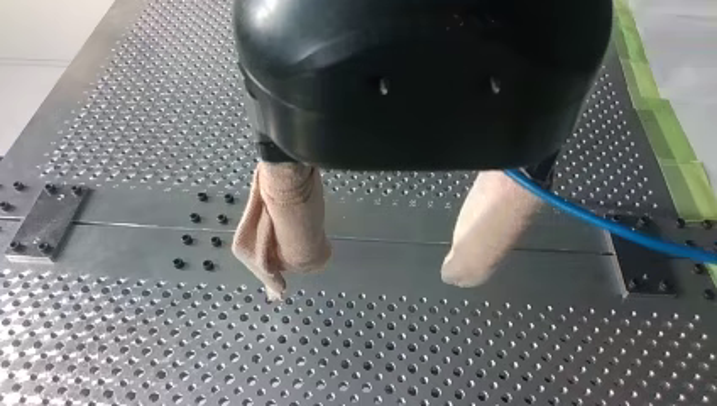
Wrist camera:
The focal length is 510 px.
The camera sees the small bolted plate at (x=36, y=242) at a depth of 53 cm.
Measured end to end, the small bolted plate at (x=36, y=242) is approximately 10 cm.
